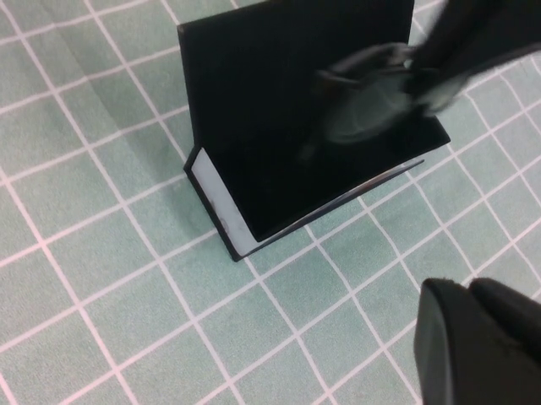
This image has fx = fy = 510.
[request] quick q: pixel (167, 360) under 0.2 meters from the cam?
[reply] no
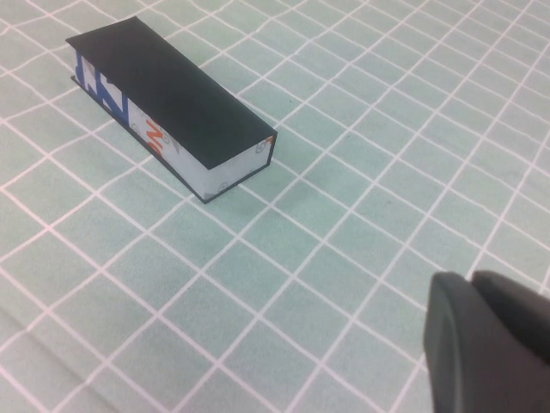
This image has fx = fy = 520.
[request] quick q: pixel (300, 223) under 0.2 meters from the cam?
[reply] no
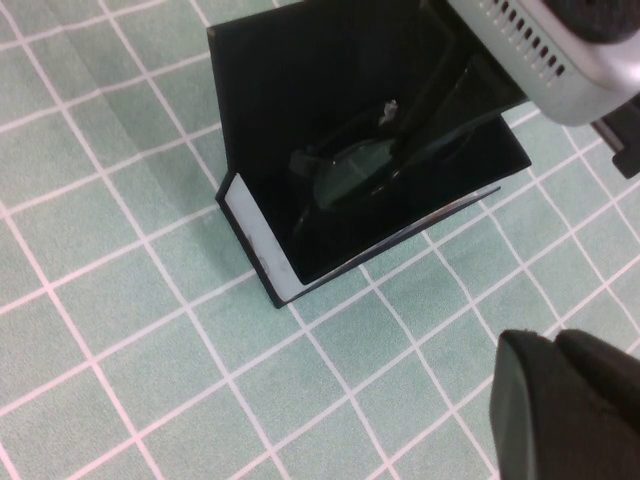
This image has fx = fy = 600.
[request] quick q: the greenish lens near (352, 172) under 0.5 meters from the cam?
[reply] yes
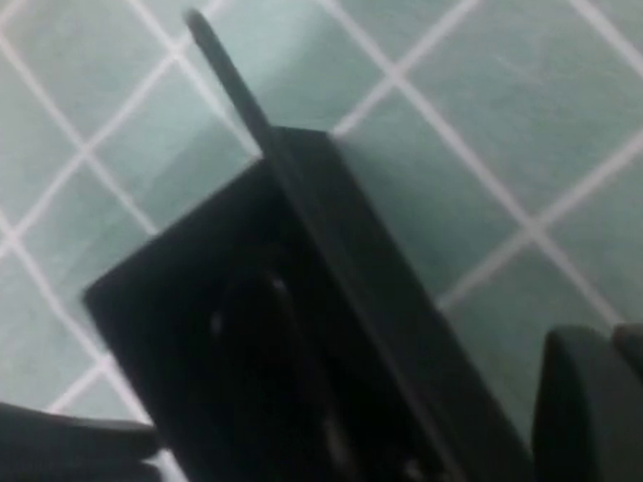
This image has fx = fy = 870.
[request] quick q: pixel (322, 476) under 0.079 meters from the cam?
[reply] no
